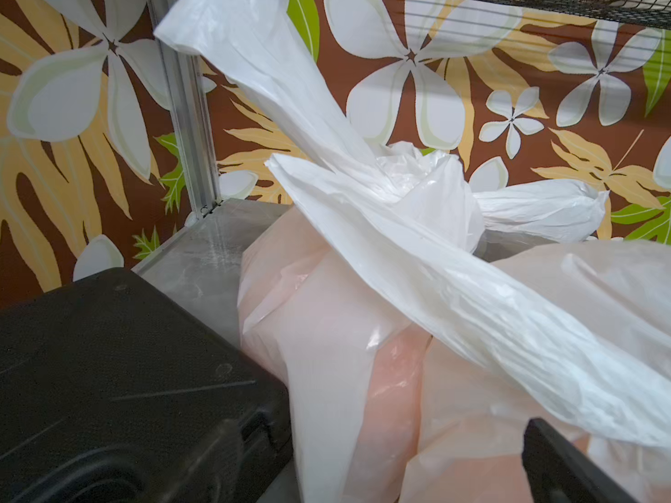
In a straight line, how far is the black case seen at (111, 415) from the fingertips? Estimated at 5.3 inches.
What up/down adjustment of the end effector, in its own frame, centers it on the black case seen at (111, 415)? You'd move 1.3 inches down.
